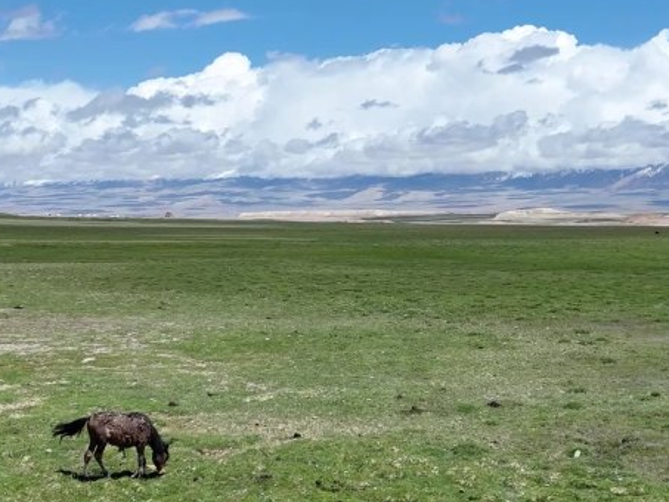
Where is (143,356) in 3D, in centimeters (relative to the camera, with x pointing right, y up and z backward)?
(-779, -432, -3474)

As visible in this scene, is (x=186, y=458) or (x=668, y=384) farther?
(x=668, y=384)

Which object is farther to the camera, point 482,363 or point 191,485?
point 482,363

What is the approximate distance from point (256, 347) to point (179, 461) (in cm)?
1695

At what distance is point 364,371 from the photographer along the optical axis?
3145cm

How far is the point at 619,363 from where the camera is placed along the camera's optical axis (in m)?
32.9

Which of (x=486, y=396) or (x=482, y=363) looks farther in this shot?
(x=482, y=363)

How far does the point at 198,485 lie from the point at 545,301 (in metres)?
40.2

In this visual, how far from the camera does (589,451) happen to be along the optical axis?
68.1ft

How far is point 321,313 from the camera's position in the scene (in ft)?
161

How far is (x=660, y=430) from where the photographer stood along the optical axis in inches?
881

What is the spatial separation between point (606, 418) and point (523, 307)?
28178 millimetres

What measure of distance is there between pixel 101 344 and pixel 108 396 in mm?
11615

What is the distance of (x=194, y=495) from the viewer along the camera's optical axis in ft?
57.4

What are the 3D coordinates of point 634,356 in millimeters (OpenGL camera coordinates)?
(12045, -4244, -34504)

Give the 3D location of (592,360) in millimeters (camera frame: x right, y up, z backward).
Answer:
(10146, -4321, -33692)

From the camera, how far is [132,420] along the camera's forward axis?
18.7m

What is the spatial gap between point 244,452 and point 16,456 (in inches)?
212

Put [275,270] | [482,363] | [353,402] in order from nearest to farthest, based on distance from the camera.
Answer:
[353,402] → [482,363] → [275,270]

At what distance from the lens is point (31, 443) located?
2135 centimetres

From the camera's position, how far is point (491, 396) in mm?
27139

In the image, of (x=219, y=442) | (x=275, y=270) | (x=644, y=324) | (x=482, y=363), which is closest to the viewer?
(x=219, y=442)

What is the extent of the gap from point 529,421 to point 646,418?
10.6 ft
